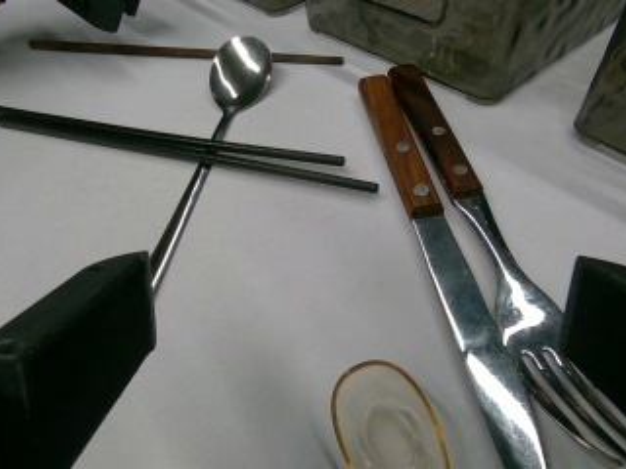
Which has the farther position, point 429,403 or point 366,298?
point 366,298

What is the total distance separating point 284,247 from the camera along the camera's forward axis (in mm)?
168

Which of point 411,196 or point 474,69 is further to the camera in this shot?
point 474,69

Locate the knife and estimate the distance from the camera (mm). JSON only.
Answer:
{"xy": [445, 272], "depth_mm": 149}

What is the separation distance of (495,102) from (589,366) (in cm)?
16.1

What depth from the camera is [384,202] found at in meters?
0.177

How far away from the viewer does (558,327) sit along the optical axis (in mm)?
132

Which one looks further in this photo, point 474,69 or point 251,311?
point 474,69

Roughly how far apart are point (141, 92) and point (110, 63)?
0.186 feet

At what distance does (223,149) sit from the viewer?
209mm

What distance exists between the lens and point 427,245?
15.7 centimetres

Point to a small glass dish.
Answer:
(388, 419)

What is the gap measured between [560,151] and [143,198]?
18.8 cm

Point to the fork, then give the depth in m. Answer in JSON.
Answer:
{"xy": [525, 323], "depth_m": 0.134}

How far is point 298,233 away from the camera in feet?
0.564

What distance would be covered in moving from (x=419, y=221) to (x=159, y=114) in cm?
16.5

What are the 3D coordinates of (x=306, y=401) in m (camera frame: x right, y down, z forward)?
(-0.002, 0.051, 0.129)

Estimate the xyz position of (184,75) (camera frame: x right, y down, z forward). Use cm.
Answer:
(-8.1, -10.1, 26.9)

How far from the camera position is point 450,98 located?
0.714ft

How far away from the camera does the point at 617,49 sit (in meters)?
0.159
